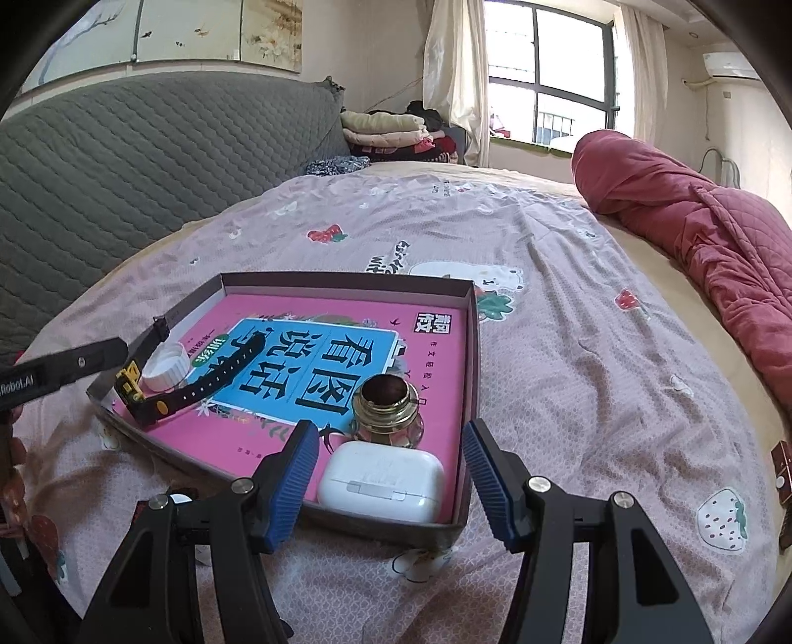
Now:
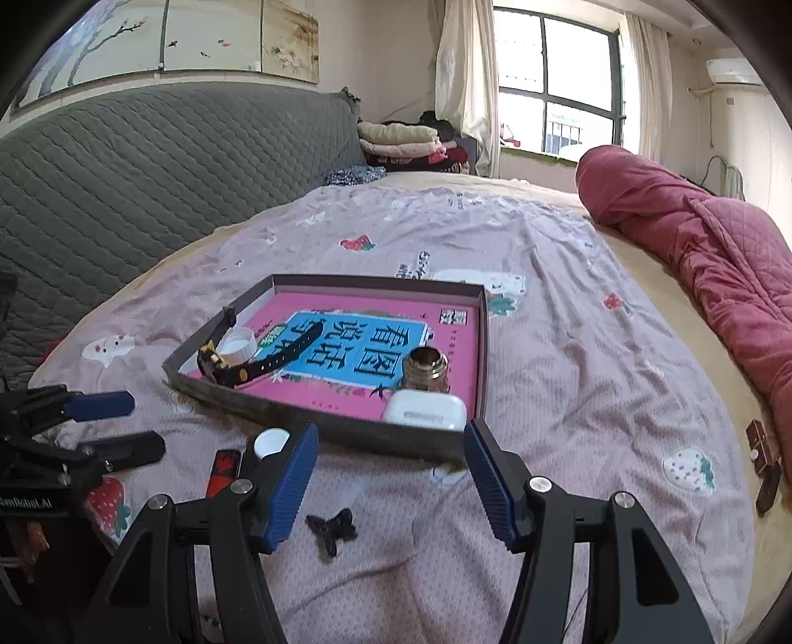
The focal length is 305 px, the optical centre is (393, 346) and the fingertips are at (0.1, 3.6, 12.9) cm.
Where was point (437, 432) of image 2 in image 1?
[390, 524]
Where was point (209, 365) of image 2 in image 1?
[123, 395]
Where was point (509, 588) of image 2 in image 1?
out of view
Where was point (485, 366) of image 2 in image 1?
[474, 394]
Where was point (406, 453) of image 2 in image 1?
[354, 533]
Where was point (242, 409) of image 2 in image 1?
[161, 453]
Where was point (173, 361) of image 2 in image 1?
[99, 386]
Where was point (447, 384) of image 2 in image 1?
[419, 426]
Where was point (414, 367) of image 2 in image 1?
[367, 409]
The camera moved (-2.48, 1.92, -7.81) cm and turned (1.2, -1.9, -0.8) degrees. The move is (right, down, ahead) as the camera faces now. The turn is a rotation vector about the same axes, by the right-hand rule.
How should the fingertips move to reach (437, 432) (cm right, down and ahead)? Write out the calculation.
Same point in image 1: (390, 524)
Lens distortion: too large to triangulate
Depth by eye ≈ 18.3 cm
Right of the camera ≈ 2.8 cm
Down from the camera ≈ 5.3 cm
Offset = (right, down, depth) - fingertips = (2.8, 5.3, 18.3) - (0.1, 3.6, 12.9) = (2.7, 1.7, 5.4) cm
Would closing now pinch that exact spot? no
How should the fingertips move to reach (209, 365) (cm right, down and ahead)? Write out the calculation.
Same point in image 1: (123, 395)
Lens distortion: too large to triangulate
Depth by eye ≈ 23.5 cm
Right of the camera ≈ -16.4 cm
Down from the camera ≈ 1.7 cm
Offset = (right, down, depth) - fingertips = (-16.4, 1.7, 23.5) - (0.1, 3.6, 12.9) = (-16.5, -1.9, 10.6) cm
Would closing now pinch that exact spot? no
